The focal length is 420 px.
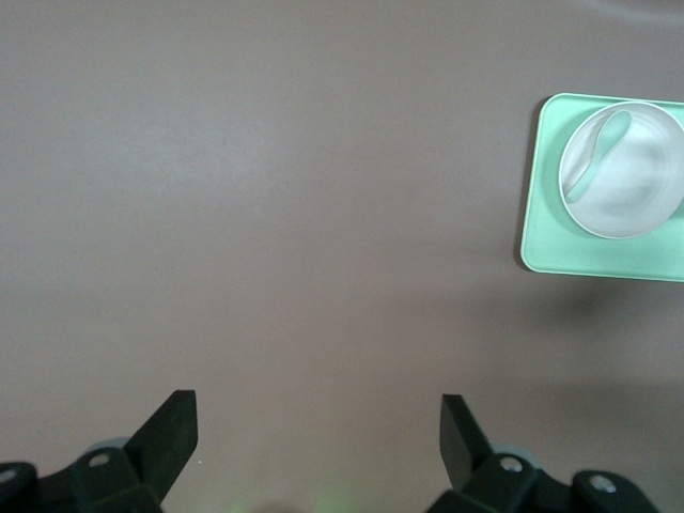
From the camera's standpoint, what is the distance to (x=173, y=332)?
25.59 inches

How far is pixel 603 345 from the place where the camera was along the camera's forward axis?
0.671 meters

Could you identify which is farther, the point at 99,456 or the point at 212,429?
the point at 212,429

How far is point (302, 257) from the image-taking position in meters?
0.636

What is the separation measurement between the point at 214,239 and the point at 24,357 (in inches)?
14.20

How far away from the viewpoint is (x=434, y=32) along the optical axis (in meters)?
0.590

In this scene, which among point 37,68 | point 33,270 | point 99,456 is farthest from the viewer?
point 33,270

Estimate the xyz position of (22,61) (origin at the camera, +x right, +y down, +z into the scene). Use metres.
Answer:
(-0.455, -0.282, 0.582)

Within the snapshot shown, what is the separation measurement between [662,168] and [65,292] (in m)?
0.920

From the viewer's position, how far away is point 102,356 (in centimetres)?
65.3

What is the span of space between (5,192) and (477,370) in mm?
773

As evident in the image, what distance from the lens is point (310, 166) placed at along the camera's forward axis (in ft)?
2.017

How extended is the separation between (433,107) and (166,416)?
580 mm

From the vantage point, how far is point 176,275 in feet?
2.086

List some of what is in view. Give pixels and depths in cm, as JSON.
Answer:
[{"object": "plate", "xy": [631, 182], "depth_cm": 61.4}, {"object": "spoon", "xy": [609, 137], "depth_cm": 59.7}, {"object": "tray", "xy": [539, 214], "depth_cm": 63.1}]

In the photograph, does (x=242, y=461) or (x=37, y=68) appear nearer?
(x=37, y=68)

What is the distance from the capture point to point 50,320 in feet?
2.103

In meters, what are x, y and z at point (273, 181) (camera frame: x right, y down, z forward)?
(-0.108, -0.119, 0.617)
